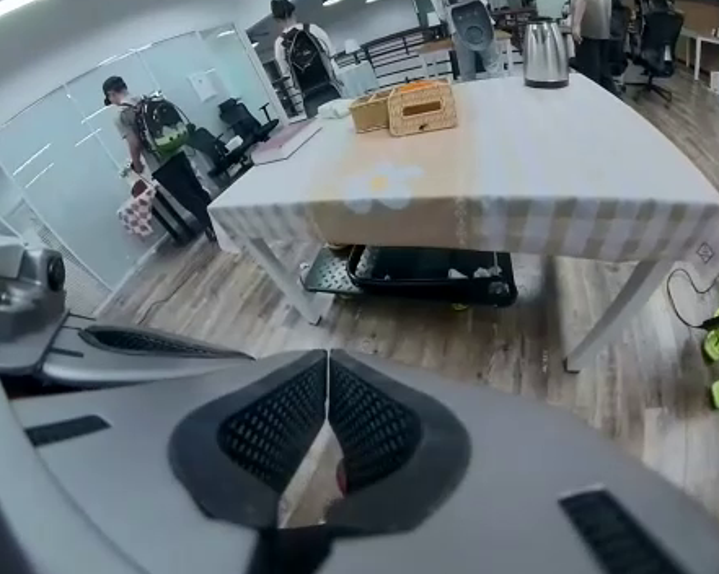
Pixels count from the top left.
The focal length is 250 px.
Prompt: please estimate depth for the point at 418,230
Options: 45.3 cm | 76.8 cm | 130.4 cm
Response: 45.3 cm

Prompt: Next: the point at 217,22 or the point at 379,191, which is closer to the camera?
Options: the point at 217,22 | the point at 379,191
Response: the point at 379,191

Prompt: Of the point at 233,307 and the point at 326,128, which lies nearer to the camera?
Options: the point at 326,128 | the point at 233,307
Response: the point at 326,128

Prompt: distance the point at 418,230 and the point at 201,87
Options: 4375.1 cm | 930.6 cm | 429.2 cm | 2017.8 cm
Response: 429.2 cm

